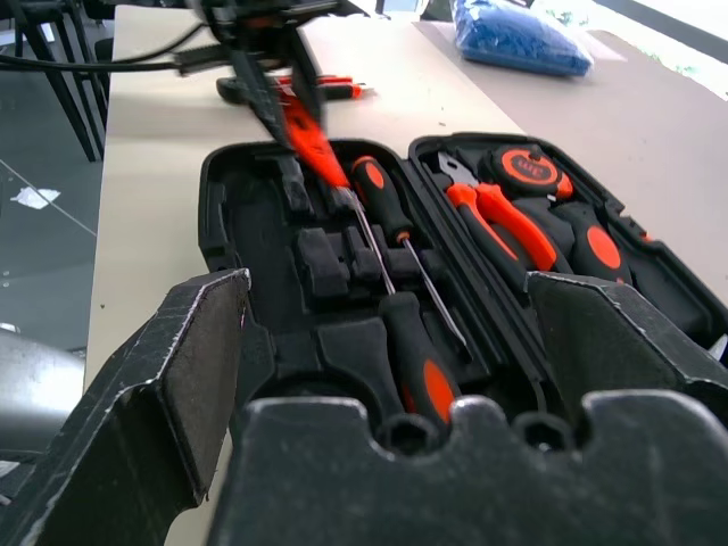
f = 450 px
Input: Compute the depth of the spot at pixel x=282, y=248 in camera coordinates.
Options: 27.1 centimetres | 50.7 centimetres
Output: 27.1 centimetres
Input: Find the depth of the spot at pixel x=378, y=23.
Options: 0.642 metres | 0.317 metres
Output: 0.642 metres
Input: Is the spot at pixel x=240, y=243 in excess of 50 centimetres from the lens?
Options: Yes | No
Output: No
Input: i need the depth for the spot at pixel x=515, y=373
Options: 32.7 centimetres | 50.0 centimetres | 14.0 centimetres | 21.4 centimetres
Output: 21.4 centimetres
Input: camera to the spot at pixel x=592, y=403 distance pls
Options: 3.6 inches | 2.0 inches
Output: 2.0 inches
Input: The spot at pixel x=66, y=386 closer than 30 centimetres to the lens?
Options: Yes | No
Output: No
